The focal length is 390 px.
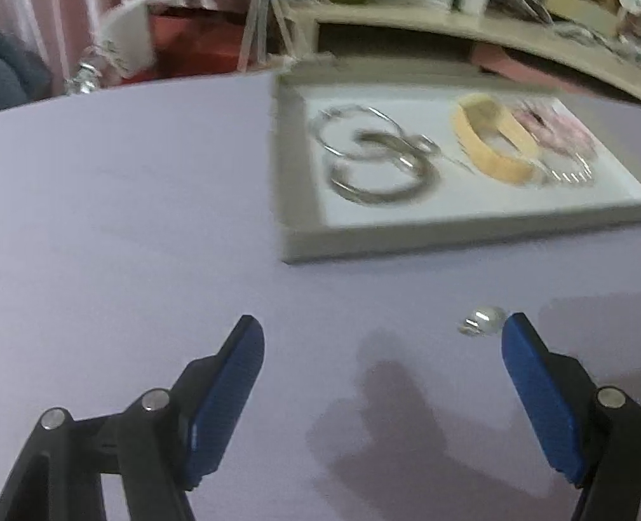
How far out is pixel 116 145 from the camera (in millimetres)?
280

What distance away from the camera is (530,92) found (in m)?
0.331

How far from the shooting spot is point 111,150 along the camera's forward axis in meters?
0.276

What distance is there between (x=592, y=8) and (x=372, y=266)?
0.993 meters

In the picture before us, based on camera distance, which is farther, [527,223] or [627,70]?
[627,70]

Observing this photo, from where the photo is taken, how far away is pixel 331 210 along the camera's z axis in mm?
230

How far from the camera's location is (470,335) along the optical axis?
0.176 m

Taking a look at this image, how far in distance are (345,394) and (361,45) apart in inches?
26.66

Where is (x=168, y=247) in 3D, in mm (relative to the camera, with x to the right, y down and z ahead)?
(-87, -6, 212)

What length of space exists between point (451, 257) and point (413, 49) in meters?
0.630

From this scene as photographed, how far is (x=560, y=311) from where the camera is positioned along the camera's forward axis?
0.182 m

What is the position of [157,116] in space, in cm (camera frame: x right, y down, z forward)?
(-14.9, -12.1, 30.8)

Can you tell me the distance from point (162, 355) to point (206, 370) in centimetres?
9.4

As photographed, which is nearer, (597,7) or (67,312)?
(67,312)

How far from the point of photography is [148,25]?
491mm

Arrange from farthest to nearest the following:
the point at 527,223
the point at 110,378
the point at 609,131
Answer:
the point at 609,131 > the point at 527,223 > the point at 110,378

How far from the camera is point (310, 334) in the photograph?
0.586 ft

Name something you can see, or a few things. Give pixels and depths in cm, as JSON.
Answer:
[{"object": "lilac table", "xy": [67, 222], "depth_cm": 22.3}, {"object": "loose pearl earring", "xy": [481, 319], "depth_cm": 17.8}, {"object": "tray", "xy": [449, 230], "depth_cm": 19.7}]
